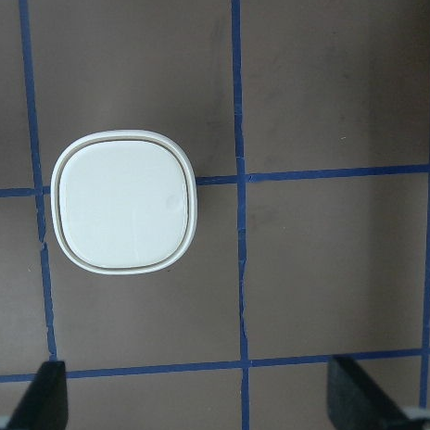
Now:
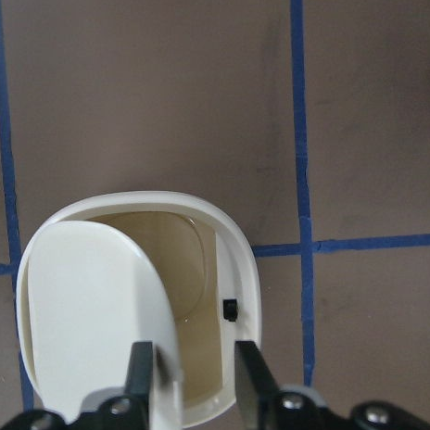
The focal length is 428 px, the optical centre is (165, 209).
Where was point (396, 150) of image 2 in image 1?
[303, 111]
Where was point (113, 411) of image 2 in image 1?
on the gripper
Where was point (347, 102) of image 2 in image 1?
[270, 76]
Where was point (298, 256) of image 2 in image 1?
[236, 184]
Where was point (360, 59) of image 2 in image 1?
[279, 46]
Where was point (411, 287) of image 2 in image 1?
[313, 207]
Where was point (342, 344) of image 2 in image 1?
[265, 246]
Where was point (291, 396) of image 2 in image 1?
on the gripper
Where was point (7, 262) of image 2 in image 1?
[32, 187]
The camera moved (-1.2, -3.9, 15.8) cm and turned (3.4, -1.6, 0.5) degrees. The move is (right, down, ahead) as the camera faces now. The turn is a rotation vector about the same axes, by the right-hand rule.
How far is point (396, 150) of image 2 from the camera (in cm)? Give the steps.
In image 1: (303, 111)
Lens distortion: small
With the camera's turn undone = (303, 111) rotated by (-3.4, 1.6, -0.5) degrees = (314, 135)
Parallax in x = 314 - 396 = -82 px
Pixels from centre = 314 - 165 = 149 px
Depth = (focal length × move right - pixels from centre × move ahead) / parallax = (428 × (-1.2) - 149 × 15.8) / (-82) = (-513.6 - 2354.2) / (-82) = -2867.8 / (-82) = 35.0 cm
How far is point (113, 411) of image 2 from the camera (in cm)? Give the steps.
In image 1: it moves with the camera, so can't triangulate
Depth by eye ≈ 11.0 cm
